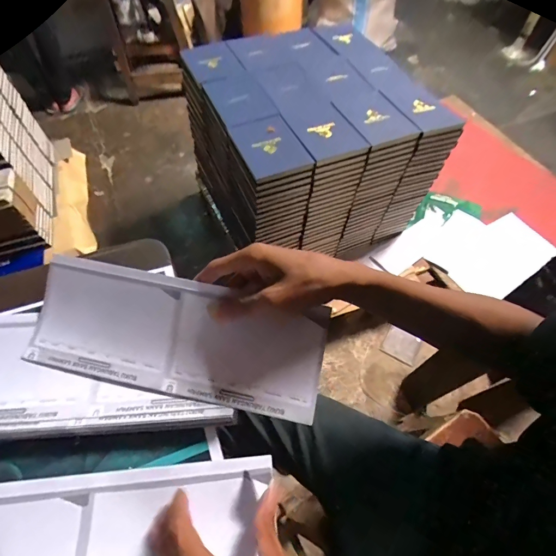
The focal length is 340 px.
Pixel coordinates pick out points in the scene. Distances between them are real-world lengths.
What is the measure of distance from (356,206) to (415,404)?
2.153ft

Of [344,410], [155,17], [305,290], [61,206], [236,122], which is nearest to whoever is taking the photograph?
[305,290]

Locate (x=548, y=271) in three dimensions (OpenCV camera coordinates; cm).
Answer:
(42.4, -1.0, 53.8)

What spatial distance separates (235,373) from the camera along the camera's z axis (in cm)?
34.3

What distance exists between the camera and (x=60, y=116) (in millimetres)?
2029

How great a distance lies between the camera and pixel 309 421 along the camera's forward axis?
0.33 m

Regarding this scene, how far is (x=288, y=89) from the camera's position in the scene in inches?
37.74

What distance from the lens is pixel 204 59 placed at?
105.6cm

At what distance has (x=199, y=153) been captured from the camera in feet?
4.29

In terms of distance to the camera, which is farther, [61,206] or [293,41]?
[61,206]

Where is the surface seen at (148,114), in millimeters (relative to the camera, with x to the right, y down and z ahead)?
(-750, -946, 1991)

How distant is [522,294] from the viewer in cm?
59.3

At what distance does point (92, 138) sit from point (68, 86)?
404 mm

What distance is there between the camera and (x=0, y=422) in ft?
1.05

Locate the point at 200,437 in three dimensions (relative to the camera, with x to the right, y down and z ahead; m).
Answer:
(-0.077, 0.159, 0.343)

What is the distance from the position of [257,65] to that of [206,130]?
0.826 feet

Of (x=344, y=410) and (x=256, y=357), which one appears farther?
(x=344, y=410)

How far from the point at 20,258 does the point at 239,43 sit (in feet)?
3.51

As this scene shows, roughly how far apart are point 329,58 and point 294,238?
58.5cm

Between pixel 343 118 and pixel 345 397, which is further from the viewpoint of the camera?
pixel 345 397

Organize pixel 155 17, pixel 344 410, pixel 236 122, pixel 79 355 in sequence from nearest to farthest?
pixel 79 355
pixel 344 410
pixel 236 122
pixel 155 17

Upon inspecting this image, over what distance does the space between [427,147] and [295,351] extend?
0.82 m

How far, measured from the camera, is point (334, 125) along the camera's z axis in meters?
0.92
